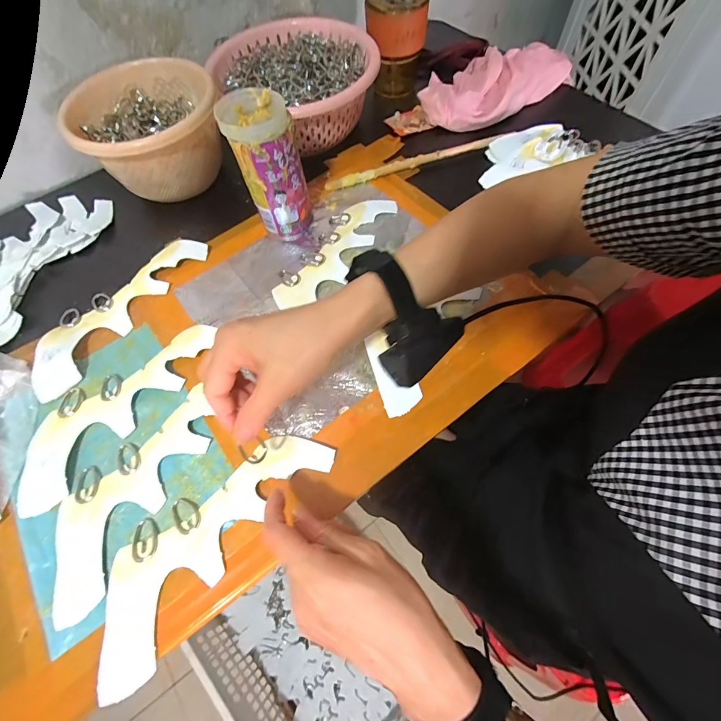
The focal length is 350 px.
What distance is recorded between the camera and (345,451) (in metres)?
0.322

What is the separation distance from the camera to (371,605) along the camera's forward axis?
20.7 centimetres

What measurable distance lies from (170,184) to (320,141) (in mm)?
199

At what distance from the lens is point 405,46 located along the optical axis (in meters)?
0.459

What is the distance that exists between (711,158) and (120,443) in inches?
18.92

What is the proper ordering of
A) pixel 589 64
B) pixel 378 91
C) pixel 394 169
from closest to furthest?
pixel 394 169, pixel 378 91, pixel 589 64

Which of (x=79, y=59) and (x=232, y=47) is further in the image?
(x=232, y=47)

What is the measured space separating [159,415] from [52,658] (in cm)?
19.1

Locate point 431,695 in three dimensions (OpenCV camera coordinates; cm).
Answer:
(4.1, 19.1, 20.1)

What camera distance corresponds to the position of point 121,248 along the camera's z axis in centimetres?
44.6

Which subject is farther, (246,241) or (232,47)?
(232,47)

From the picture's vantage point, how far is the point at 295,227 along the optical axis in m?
0.438

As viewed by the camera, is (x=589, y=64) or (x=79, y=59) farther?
(x=589, y=64)

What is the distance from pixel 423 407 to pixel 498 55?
493 mm

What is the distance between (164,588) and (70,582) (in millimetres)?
81

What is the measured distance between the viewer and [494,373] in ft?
1.148

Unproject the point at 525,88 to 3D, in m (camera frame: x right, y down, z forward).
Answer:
(0.219, -0.362, 0.478)

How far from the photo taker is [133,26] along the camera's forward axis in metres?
0.436

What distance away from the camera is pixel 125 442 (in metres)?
0.332

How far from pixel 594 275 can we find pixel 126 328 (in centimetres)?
51.5

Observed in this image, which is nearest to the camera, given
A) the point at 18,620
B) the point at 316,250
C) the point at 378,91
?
the point at 18,620

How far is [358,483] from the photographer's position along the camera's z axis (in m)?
0.312

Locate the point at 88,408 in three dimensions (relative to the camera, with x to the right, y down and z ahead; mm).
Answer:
(-267, 47, 345)
